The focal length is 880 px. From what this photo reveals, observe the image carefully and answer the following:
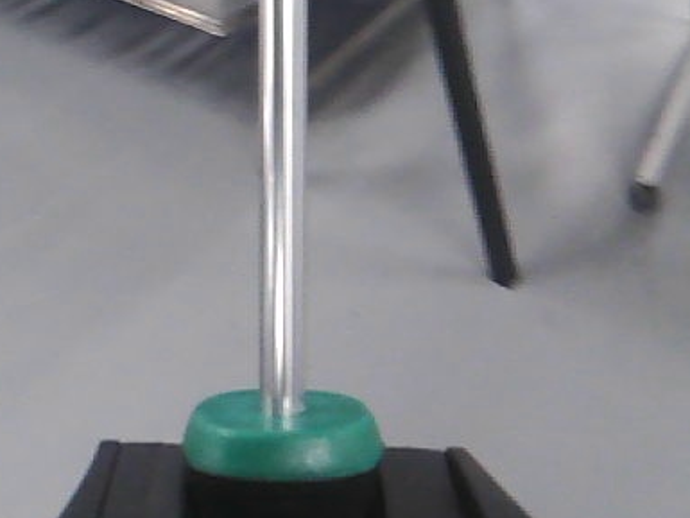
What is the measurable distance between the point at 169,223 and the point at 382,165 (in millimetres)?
468

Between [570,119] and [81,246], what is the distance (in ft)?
3.574

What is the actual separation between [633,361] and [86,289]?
982mm

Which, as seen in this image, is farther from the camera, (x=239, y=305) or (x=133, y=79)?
(x=133, y=79)

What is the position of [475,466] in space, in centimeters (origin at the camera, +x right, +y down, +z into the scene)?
(1.6, 2.5, 10.9)

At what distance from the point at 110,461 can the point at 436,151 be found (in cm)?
185.7

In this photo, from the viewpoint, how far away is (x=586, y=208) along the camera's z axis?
70.39 inches

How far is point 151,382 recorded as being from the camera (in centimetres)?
149.3

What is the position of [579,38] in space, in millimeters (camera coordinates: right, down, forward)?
(573, -542, 2245)

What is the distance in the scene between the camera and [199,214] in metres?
1.808

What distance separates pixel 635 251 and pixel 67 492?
3.586 ft

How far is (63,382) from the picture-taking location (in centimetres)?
149.7

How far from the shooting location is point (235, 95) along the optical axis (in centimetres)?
212.0

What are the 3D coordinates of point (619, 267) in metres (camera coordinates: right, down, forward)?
(0.499, 0.017, 1.669)

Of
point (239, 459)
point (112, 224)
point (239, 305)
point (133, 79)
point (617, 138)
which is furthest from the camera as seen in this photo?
point (133, 79)

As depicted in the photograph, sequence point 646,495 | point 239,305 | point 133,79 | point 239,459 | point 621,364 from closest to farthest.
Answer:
point 239,459
point 646,495
point 621,364
point 239,305
point 133,79

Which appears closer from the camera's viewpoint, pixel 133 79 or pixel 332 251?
pixel 332 251

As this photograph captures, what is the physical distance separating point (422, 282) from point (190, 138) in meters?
0.678

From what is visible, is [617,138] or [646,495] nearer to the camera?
[646,495]

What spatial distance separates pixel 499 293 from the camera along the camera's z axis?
64.10 inches

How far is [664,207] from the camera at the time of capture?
70.36 inches

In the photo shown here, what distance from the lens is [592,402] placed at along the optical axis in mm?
1451

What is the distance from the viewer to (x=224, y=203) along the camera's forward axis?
1.834 m
